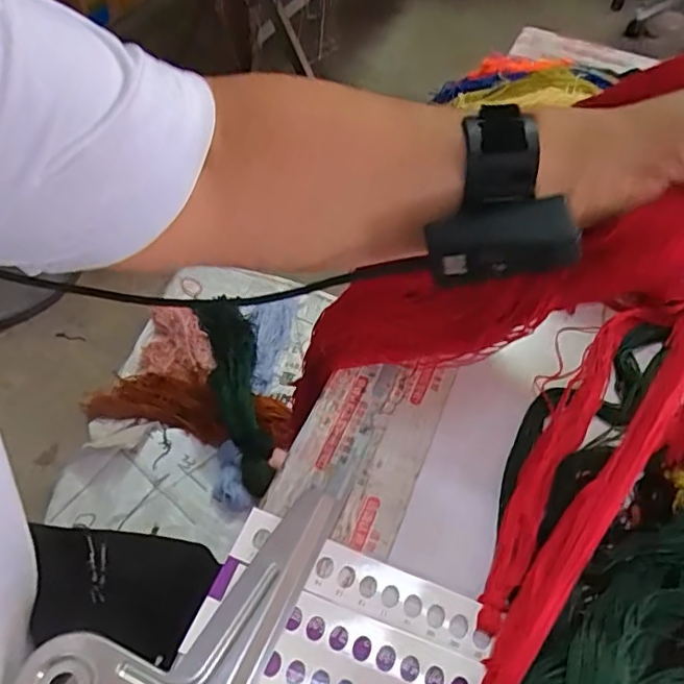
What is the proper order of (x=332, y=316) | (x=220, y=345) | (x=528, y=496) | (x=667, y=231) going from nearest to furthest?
1. (x=667, y=231)
2. (x=528, y=496)
3. (x=332, y=316)
4. (x=220, y=345)

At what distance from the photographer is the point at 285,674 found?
0.311 m

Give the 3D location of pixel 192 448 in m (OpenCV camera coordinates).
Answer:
(-0.264, 0.189, 1.055)

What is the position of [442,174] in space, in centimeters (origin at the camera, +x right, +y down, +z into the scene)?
(5.2, -8.6, 30.8)

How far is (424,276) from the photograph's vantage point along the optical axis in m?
0.397

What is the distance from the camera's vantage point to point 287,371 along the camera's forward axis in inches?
46.55

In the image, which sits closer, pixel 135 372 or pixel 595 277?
pixel 595 277

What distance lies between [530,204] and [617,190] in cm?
5.8

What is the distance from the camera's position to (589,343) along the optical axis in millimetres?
472

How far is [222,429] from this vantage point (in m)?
1.029

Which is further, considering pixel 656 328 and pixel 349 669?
pixel 656 328

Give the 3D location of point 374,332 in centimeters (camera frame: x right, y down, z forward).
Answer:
(2.3, -0.7, 42.0)

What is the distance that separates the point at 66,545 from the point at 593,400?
41.5cm

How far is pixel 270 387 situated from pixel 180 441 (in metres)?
0.194

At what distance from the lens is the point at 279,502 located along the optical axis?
36.9cm

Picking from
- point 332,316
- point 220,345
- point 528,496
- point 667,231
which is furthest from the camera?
point 220,345

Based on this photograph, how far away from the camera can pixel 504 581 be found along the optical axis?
0.336m

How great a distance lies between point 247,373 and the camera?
1.053m

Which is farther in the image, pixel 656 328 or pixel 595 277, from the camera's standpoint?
pixel 656 328

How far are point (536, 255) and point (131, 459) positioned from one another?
3.040 ft

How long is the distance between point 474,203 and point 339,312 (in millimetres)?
168

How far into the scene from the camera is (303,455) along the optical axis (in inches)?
15.31

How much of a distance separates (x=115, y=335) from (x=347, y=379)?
876 mm
